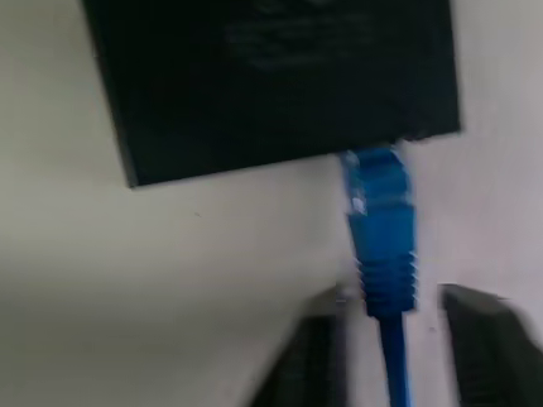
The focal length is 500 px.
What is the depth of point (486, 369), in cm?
7.3
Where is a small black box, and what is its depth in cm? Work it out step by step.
Pixel: (230, 71)
Endpoints: (104, 81), (454, 53)
Size in the image = sqrt((454 - 104)^2 + (81 - 53)^2) = 351 px
Real size ≈ 4.9 cm
Depth = focal length * real size / size in the image = 500 * 4.9 / 351 = 7.0 cm
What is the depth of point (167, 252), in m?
0.088
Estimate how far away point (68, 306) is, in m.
0.086
